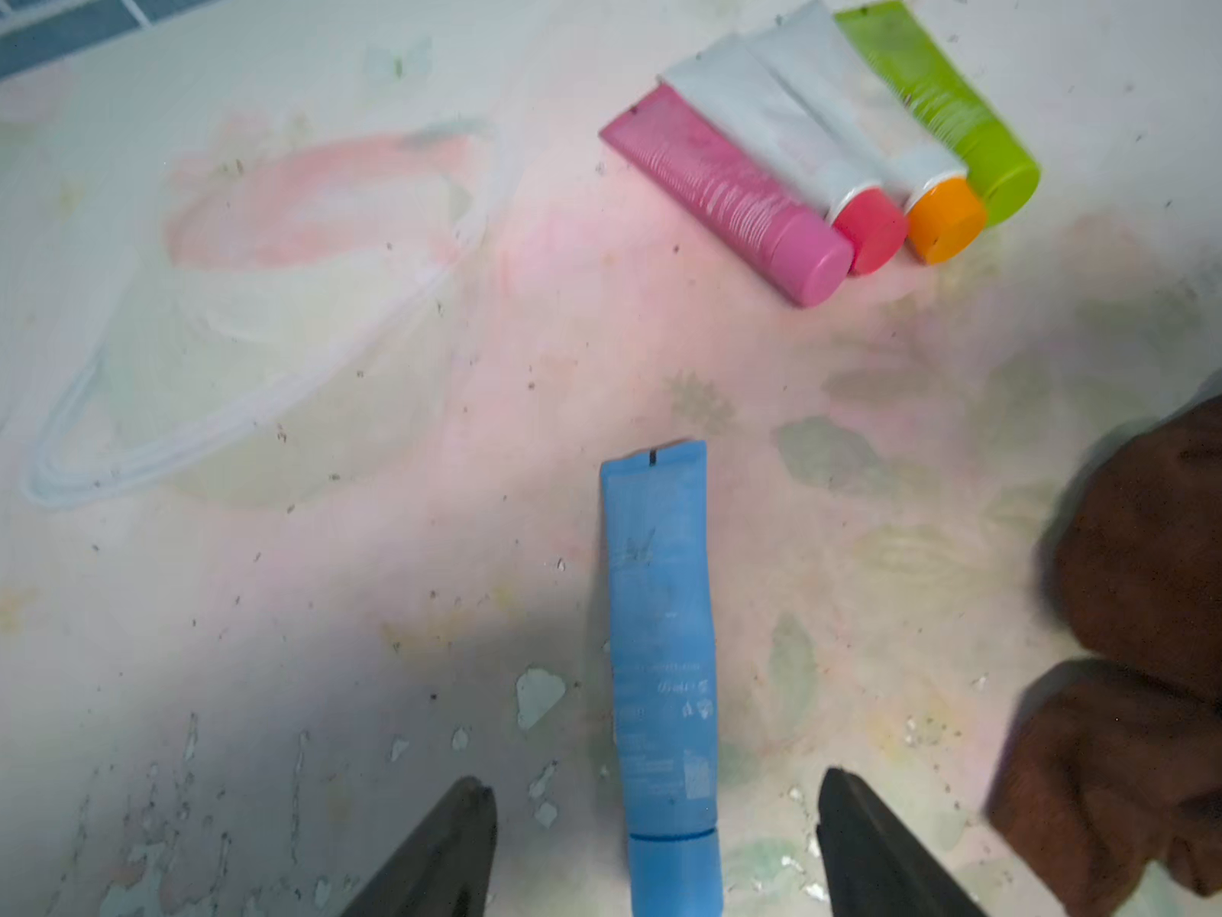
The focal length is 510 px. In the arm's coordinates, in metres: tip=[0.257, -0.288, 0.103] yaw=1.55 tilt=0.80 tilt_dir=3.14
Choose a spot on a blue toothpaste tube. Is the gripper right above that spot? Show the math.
Blue toothpaste tube: at (661, 636)
Where the gripper would land: (663, 728)
Gap right in the picture ≈ -0.001 m
Gap up in the picture ≈ 0.027 m
Picture right, in the arm's axes = (cos(yaw), sin(yaw)) = (cos(1.55), sin(1.55)) = (0.021, 1.000)
Picture up, in the arm's axes = (-sin(yaw), cos(yaw)) = (-1.000, 0.021)
Move = gap right * picture right + gap up * picture up = -0.001 * (0.021, 1.000) + 0.027 * (-1.000, 0.021) = (-0.027, 0.000) m
New position = tip + move = (0.257, -0.288) + (-0.027, 0.000) = (0.230, -0.288) m
Distance to move = sqrt((-0.027)^2 + 0.000^2) = 0.027 m
Lined up (within 0.02 m)? 0.027 >= 0.02, so no
